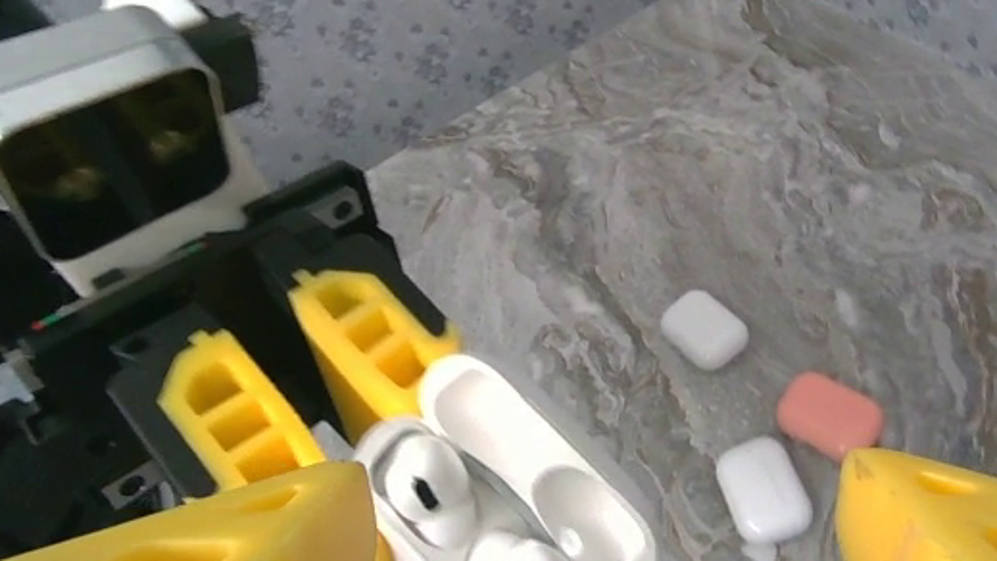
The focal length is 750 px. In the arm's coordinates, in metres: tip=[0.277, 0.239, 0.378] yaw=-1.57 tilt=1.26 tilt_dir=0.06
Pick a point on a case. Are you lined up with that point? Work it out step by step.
Case: at (483, 523)
Where the gripper would land if lowered straight down: below the image
Offset right in the image ~ -0.036 m
Offset up in the image ~ 0.023 m
Image right, in the arm's axes = (cos(yaw), sin(yaw)) = (cos(-1.57), sin(-1.57)) = (0.001, -1.000)
Image up, in the arm's axes = (-sin(yaw), cos(yaw)) = (1.000, 0.001)
Move = offset right * image right + offset up * image up = -0.036 * (0.001, -1.000) + 0.023 * (1.000, 0.001) = (0.023, 0.036) m
New position = tip + move = (0.277, 0.239) + (0.023, 0.036) = (0.300, 0.275) m
Length of the move = sqrt(0.023**2 + 0.036**2) = 0.043 m
Lined up (within 0.02 m)? 0.043 >= 0.02, so no
